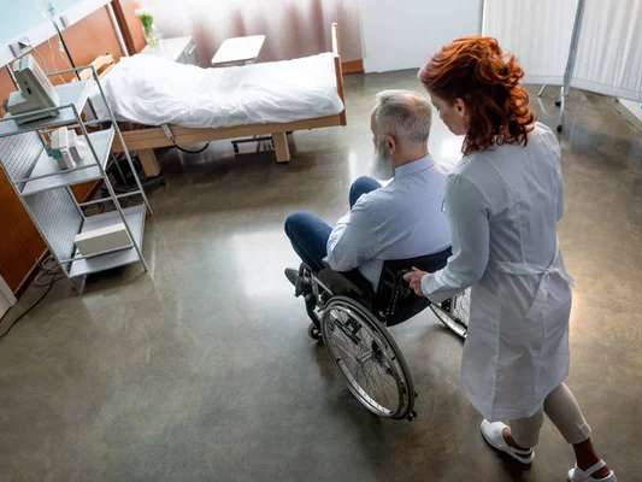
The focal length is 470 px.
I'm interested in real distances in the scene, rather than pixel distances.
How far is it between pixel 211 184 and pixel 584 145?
105 inches

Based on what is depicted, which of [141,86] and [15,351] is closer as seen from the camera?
[15,351]

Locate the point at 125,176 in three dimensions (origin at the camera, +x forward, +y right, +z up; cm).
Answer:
(364, -149, 49)

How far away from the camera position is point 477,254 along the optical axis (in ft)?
3.44

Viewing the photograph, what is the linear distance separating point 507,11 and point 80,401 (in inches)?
144

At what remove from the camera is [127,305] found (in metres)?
2.45

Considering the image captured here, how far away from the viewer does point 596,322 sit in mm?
1987

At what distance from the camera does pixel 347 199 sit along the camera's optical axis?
3022 millimetres

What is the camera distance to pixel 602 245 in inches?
94.2

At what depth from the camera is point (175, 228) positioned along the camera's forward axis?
301cm

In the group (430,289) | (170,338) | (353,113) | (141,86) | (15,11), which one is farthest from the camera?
(353,113)

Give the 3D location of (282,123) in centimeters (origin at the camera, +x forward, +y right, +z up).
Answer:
(331, -27, 83)

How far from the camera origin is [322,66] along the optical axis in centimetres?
366

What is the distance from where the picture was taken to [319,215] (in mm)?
2935

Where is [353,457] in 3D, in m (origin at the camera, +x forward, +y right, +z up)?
(1.63, 0.11, -0.75)

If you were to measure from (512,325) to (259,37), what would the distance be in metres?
4.10

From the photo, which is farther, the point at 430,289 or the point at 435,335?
the point at 435,335

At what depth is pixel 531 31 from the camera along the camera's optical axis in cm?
342

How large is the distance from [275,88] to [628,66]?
2.35 m

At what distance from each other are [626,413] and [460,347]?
0.62m

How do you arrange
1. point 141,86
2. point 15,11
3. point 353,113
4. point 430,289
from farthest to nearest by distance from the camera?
1. point 353,113
2. point 141,86
3. point 15,11
4. point 430,289

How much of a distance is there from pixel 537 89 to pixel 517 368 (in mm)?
3660

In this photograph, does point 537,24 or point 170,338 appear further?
point 537,24
